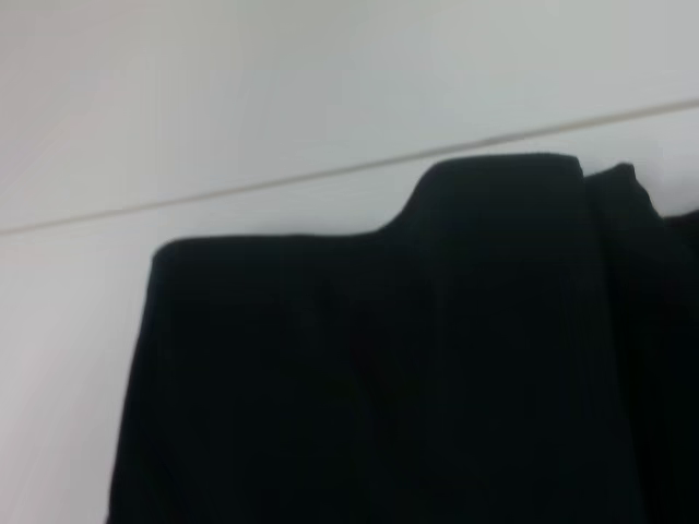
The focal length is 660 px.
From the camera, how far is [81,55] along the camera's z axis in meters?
0.556

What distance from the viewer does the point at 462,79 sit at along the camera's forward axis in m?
0.330

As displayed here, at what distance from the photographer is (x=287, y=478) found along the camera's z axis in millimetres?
260

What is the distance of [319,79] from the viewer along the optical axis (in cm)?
38.7

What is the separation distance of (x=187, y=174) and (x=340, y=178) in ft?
0.384

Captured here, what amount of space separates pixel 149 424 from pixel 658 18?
0.930 feet

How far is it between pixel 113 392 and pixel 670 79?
0.997ft

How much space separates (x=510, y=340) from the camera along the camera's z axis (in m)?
0.237

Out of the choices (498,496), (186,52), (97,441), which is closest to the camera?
(498,496)

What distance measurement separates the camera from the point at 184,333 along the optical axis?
0.307m

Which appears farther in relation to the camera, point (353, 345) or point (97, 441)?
point (97, 441)

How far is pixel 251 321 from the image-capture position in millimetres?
300

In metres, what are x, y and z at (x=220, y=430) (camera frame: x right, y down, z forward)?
(-0.057, 0.070, 0.279)

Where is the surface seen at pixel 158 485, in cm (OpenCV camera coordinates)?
(-8.1, 9.1, 27.4)

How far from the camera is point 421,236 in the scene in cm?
28.2

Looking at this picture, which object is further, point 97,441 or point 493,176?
point 97,441

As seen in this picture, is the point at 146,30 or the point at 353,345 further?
the point at 146,30

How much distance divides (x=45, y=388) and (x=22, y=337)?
52 mm

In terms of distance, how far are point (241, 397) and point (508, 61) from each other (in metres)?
0.201

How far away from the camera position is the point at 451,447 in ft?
0.770

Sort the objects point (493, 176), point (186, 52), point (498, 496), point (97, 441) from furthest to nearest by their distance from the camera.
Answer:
point (186, 52) → point (97, 441) → point (493, 176) → point (498, 496)

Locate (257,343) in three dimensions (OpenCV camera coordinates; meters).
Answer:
(-0.044, 0.035, 0.294)

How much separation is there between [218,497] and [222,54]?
30.3 cm
